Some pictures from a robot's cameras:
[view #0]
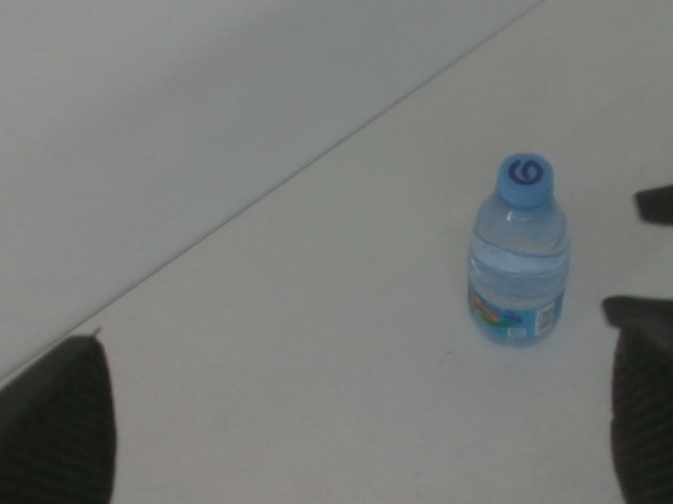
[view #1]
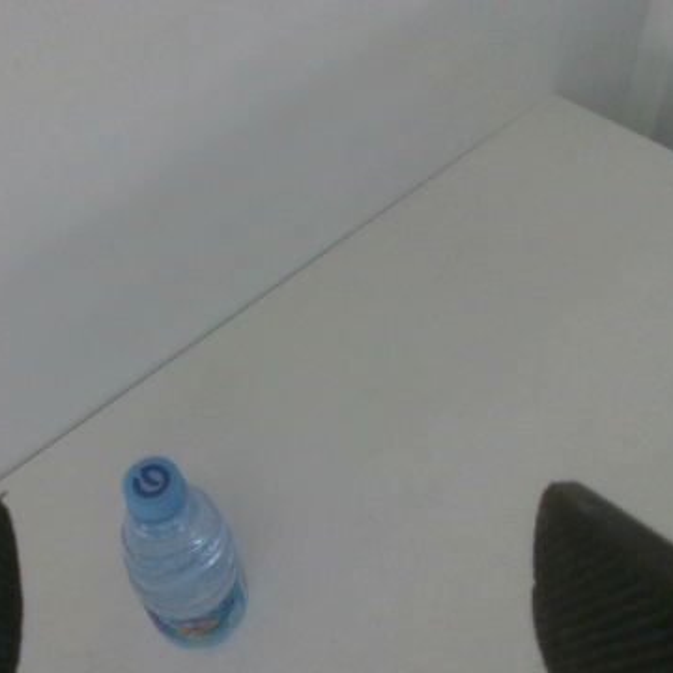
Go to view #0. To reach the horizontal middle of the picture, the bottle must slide left.
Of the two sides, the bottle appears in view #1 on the left.
